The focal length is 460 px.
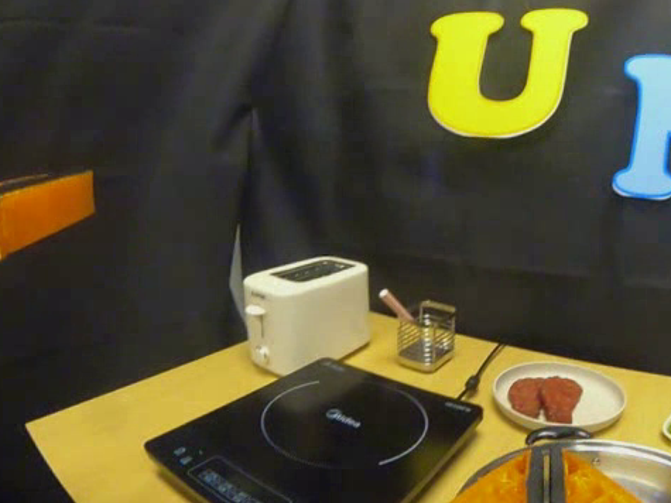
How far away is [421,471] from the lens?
1.353 feet

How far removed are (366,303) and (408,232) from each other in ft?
0.813

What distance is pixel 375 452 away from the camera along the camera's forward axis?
0.448 metres

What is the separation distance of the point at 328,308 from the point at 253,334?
0.135m

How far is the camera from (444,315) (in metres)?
0.812

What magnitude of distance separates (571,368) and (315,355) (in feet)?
1.418

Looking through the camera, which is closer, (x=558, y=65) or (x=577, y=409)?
(x=577, y=409)

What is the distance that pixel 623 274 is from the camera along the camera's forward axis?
0.704 metres

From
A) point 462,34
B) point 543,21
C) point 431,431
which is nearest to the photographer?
point 431,431

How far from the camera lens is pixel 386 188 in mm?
1026

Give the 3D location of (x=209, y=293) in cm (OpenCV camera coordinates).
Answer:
(-36.6, 12.2, 125.4)

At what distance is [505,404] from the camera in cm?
57.1

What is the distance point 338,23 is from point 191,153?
0.559 metres

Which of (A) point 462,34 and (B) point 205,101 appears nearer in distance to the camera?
(A) point 462,34

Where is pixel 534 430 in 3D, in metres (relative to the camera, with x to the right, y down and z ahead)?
(0.247, 0.277, 0.524)

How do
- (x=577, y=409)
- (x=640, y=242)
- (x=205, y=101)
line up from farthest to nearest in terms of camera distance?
1. (x=205, y=101)
2. (x=640, y=242)
3. (x=577, y=409)

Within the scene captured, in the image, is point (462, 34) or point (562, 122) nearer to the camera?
point (562, 122)

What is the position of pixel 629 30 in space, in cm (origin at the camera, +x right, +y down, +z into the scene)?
(50.1, -50.3, 64.2)

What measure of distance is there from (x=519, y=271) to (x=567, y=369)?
258 mm

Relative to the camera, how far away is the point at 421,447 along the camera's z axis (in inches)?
17.93

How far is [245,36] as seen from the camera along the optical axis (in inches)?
47.30

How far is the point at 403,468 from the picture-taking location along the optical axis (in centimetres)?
41.9

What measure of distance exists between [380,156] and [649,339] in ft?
2.396
